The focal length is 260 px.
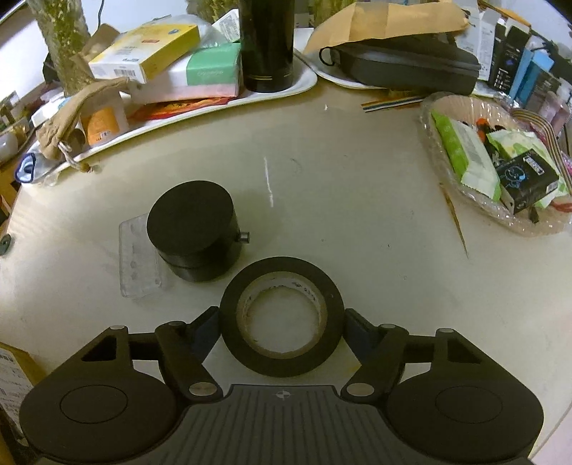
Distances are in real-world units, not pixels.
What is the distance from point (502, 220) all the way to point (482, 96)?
327mm

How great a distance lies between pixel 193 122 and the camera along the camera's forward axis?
270 mm

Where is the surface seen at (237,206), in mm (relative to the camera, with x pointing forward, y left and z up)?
(209, 36, 33)

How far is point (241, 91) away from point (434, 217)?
0.258m

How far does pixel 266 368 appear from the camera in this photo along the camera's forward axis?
0.413 feet

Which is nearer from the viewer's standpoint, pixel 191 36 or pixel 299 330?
pixel 299 330

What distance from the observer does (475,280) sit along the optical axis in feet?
0.565

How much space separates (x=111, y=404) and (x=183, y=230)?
11.7cm

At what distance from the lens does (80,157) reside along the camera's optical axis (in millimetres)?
224

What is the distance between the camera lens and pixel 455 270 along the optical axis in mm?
177

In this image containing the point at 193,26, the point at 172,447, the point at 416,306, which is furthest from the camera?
the point at 193,26

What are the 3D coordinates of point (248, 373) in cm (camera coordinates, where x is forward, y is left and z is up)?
(14.7, 2.0, -7.5)

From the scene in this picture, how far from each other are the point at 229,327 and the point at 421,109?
0.303 m

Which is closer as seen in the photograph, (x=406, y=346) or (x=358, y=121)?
(x=406, y=346)

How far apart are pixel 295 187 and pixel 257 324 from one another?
114 millimetres

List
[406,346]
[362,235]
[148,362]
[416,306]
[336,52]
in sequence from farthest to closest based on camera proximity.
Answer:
[336,52], [362,235], [416,306], [148,362], [406,346]

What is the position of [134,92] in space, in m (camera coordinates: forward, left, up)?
(0.238, 0.173, 0.181)

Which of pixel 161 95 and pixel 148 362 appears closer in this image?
pixel 148 362

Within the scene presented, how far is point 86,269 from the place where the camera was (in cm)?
18.2

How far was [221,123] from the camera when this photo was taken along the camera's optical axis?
0.873 ft

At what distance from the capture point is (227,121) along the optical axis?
268 millimetres

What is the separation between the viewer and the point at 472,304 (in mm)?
163

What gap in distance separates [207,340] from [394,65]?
32.3 cm
